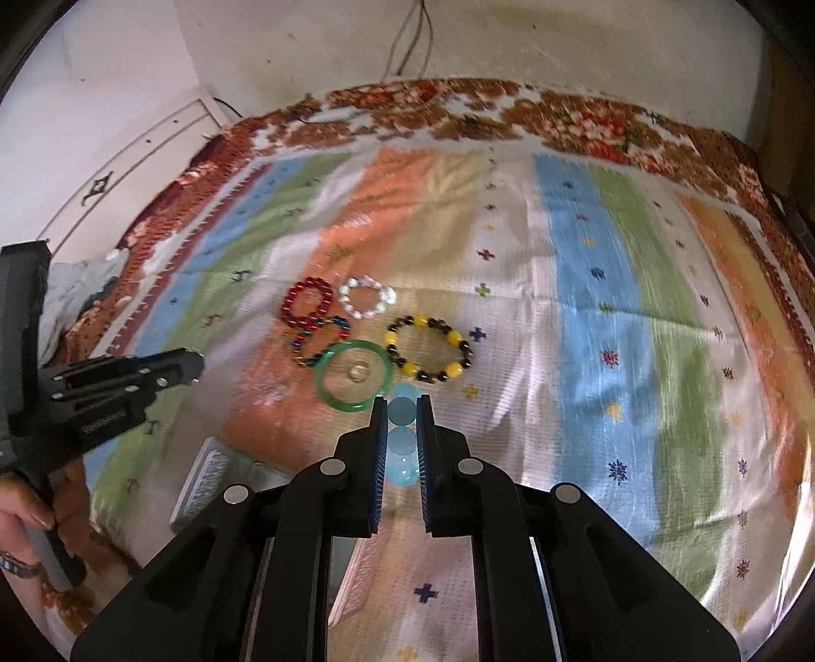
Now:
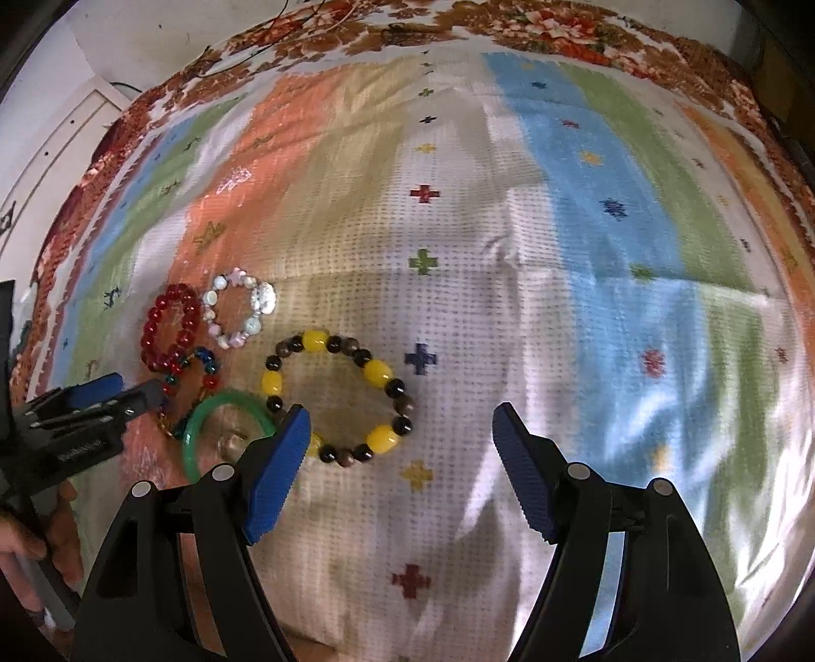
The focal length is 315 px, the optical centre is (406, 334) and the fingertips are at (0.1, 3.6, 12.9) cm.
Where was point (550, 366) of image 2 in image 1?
[545, 348]
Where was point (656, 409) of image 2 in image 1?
[610, 383]
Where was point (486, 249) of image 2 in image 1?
[516, 287]
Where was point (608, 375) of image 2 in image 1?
[579, 357]
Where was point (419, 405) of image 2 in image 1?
[475, 356]
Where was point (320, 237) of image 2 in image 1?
[424, 269]
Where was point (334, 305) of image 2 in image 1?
[431, 305]
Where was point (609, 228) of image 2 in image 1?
[590, 283]
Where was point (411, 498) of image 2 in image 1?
[465, 404]
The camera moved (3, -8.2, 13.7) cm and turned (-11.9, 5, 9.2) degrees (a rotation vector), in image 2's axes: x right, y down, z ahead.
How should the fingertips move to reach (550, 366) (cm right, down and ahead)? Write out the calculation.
Match in image 1: (545, 348)
Lens distortion: small
Without the rotation = (545, 348) rotated by (11.9, -5, -9.2) degrees = (511, 263)
Disparity in y = 263 − 366 = -103 px
Pixels from centre = 263 − 334 = -71 px
Depth = (focal length × move down − pixels from centre × move ahead) ÷ disparity = (315 × (-8.2) − (-71) × 13.7) ÷ (-103) = (-2583 − (-972.7)) ÷ (-103) = -1610.3 ÷ (-103) = 15.6 cm
Right of the camera ≈ 7.8 cm
Down from the camera ≈ 1.7 cm
Offset = (right, down, depth) − fingertips = (7.8, 1.7, 15.6) − (0.1, 3.6, 12.9) = (7.7, -1.9, 2.7) cm
Would closing now pinch that exact spot? no
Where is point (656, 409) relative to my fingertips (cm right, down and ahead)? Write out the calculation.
Match in image 1: (610, 383)
Lens distortion: too large to triangulate
Depth by eye ≈ 13.4 cm
Right of the camera ≈ 14.4 cm
Down from the camera ≈ 4.4 cm
Offset = (right, down, depth) − fingertips = (14.4, 4.4, 13.4) − (0.1, 3.6, 12.9) = (14.3, 0.8, 0.5) cm
Would closing now pinch that exact spot? no
